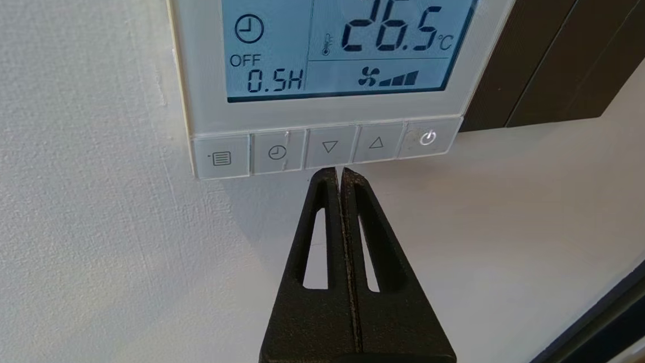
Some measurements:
Roughly how far is the down-arrow button at (330, 147) from pixel (336, 349) in the actual scene (millimetres)?
It's about 60 millimetres.
How far does pixel (336, 349) lie from the point of view of this shot (millimetres)?
Estimated at 69 millimetres.
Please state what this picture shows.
The picture shows a black two-fingered gripper positioned just below the buttons of a wall-mounted temperature controller with a lit display.
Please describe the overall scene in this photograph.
A light-coloured control unit with a backlit display and a row of five buttons is mounted on a pale, textured wall. The black fingers of a gripper extend upward from the bottom of the view, with their tips close to the buttons. Dark brown surfaces are visible at the upper right, and a dark edge crosses the lower right corner.
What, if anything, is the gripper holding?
It is holding nothing.
please estimate depth for pixel (279, 42)
[millimetres]
It's about 87 millimetres away.
What is the depth value of the down-arrow button at (330, 147) (millimetres)?
I'd estimate 112 millimetres.
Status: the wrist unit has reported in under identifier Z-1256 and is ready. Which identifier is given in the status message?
Z-1256
